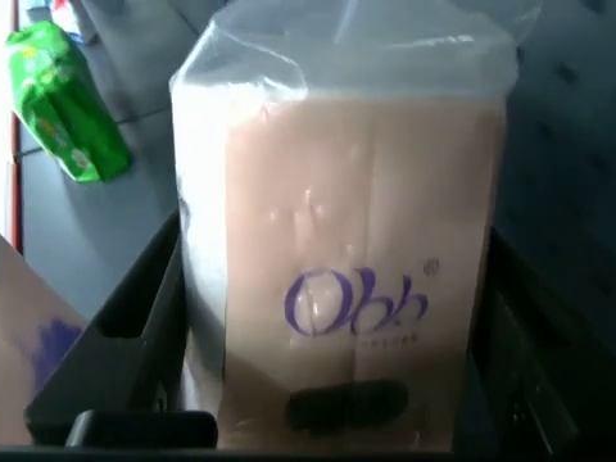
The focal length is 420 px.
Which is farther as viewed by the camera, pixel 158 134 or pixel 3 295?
pixel 158 134

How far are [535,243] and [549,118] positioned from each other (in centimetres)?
6.7

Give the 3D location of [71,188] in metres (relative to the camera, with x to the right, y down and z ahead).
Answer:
(-0.255, -0.046, 0.435)

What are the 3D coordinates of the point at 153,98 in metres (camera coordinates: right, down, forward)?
(-0.212, -0.182, 0.560)

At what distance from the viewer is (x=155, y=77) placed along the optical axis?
60.0 centimetres

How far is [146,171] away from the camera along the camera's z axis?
448mm

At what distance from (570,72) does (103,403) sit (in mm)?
218

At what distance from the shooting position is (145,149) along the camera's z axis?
47.8 cm

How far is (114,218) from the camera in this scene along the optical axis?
1.305 feet

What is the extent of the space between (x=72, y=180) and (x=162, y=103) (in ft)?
0.54

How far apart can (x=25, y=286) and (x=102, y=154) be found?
0.29 meters

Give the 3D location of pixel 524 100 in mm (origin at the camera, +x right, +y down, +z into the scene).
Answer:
(108, -65, 212)

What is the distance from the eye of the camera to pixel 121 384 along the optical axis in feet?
0.23

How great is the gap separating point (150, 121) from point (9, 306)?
0.40 meters

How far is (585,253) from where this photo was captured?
0.21 meters

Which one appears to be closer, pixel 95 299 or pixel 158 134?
pixel 95 299

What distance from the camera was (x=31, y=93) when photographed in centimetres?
37.7

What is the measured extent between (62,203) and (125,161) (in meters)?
0.08

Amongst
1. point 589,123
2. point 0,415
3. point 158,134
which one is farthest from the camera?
point 158,134

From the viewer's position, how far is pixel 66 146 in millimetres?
413

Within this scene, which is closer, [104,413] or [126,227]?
[104,413]

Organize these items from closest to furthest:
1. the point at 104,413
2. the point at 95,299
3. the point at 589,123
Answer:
the point at 104,413
the point at 589,123
the point at 95,299

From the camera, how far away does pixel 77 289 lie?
34.1 cm
